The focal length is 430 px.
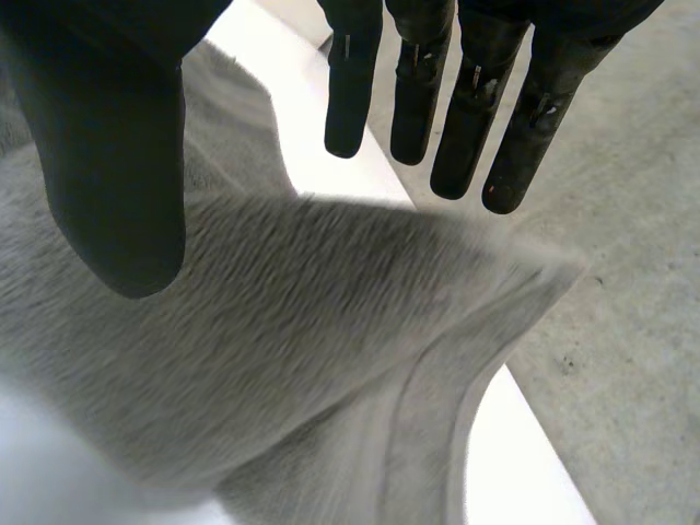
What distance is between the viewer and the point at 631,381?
53.2cm

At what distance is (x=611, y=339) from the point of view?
0.550 metres

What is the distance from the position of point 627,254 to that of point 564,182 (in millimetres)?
129

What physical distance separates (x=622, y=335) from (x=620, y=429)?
0.382 feet

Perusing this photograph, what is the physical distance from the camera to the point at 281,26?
825 millimetres

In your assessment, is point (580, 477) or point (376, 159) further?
point (376, 159)

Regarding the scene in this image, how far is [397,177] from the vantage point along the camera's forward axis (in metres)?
0.774

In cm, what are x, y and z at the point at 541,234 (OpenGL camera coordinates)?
(28.2, 3.5, -61.8)

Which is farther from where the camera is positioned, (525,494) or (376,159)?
(376,159)

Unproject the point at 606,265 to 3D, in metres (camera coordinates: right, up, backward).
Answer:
(0.343, -0.008, -0.564)

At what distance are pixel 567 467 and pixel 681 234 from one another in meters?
0.329

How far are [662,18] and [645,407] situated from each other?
500mm

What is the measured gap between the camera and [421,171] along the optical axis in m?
0.752

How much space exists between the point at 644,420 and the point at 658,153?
334 mm

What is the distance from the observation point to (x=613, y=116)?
580 mm

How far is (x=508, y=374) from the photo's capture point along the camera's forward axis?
0.609 meters

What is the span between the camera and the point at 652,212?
1.772 ft

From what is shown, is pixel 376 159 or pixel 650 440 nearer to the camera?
pixel 650 440

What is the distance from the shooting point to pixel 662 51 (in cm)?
55.4

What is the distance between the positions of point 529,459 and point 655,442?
0.484ft

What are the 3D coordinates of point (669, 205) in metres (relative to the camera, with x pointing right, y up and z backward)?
(0.402, 0.067, -0.530)
